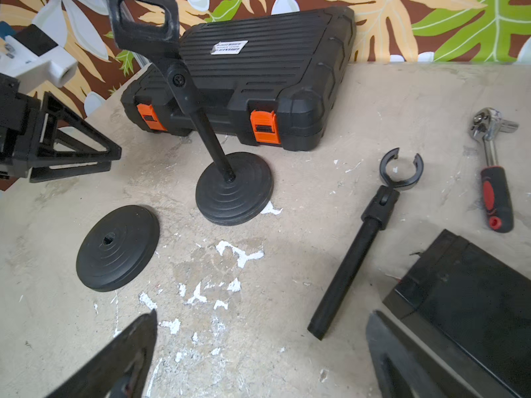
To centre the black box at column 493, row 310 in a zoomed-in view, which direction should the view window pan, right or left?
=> Right
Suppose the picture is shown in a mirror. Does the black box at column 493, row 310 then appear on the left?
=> Yes
